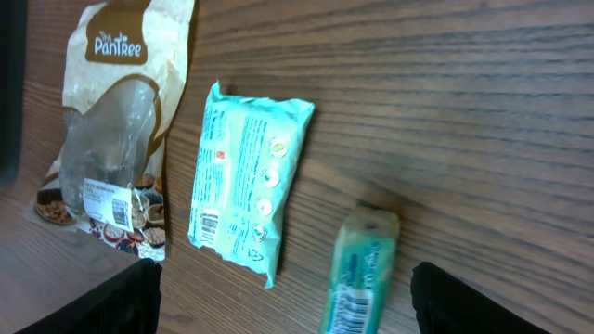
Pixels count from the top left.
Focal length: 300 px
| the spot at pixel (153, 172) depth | 25.3 centimetres |
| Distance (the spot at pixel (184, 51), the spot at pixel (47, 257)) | 33.5 centimetres |
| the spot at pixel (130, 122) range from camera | 24.9 centimetres |
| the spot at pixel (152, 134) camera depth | 24.9 centimetres |
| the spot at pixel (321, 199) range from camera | 19.8 centimetres |
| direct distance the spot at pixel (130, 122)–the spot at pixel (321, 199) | 17.3 centimetres |
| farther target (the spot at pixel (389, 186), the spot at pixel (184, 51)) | the spot at pixel (184, 51) |
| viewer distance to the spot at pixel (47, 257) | 37.7 centimetres |
